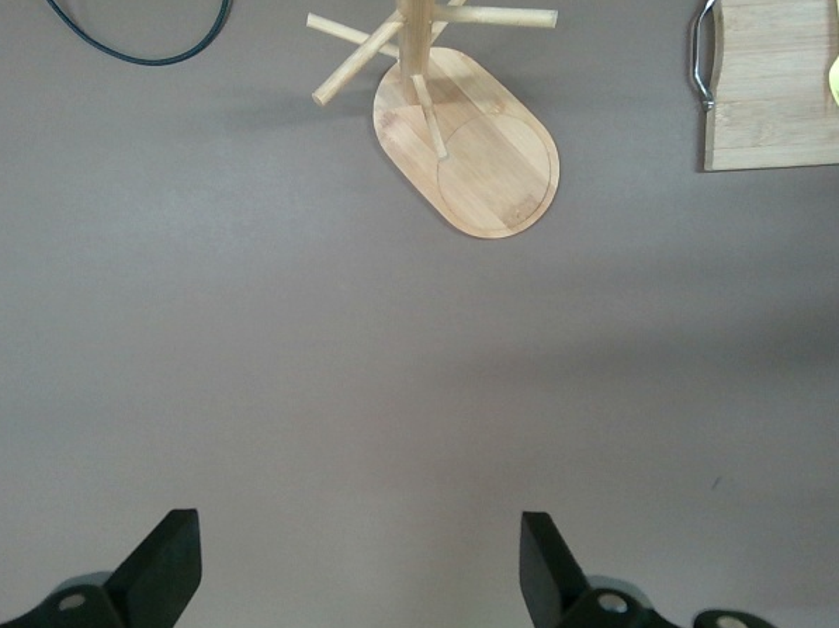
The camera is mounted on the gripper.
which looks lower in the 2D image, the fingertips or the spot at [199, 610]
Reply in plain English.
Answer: In the 2D image, the spot at [199, 610] appears lower than the fingertips.
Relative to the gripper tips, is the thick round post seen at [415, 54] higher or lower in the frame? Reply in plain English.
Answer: In the frame, the thick round post seen at [415, 54] appears higher than the gripper tips.
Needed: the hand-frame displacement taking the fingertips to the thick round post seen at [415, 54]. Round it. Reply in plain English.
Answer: It's 3 cm to the right, 25 cm up and 26 cm forward.
